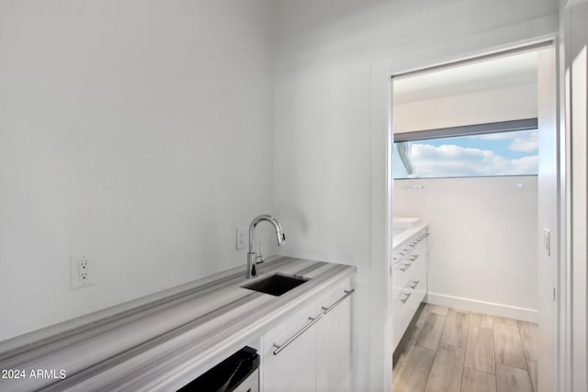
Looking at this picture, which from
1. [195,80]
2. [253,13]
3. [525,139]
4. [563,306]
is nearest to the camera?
[563,306]

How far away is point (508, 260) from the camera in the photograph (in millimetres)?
2912

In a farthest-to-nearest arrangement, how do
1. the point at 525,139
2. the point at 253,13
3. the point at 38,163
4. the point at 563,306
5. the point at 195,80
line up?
the point at 525,139, the point at 253,13, the point at 195,80, the point at 563,306, the point at 38,163

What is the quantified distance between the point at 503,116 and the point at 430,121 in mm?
704

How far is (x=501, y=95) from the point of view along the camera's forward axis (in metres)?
2.91

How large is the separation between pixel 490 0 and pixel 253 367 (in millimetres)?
1845

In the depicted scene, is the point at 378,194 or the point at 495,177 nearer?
the point at 378,194

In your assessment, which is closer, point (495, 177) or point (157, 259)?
point (157, 259)

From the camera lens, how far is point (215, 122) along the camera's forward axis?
4.85 ft

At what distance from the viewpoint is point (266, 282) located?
1.52 metres

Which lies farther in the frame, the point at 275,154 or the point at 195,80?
the point at 275,154

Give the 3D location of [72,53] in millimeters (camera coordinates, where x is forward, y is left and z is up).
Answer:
(953, 771, 495)

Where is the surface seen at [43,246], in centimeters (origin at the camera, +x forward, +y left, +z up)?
(89, 81, -16)

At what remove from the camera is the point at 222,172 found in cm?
153

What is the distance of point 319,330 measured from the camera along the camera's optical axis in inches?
51.8

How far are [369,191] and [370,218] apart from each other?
16 centimetres

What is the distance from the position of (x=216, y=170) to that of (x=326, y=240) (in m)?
0.79

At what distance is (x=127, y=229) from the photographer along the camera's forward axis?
43.6 inches

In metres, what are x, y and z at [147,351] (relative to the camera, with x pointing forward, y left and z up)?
(0.76, 0.41, -0.43)

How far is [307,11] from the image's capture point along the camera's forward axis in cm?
183

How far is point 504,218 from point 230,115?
119 inches

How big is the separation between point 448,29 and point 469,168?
7.34ft

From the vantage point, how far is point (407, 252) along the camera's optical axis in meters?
2.28
